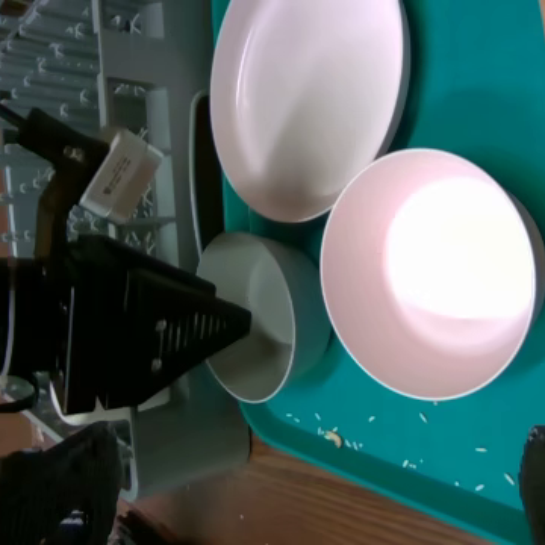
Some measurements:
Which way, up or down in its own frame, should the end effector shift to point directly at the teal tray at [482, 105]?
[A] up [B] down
A
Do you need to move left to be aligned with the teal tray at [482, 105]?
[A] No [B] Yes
A
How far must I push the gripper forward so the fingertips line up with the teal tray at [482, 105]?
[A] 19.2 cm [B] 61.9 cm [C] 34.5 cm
A
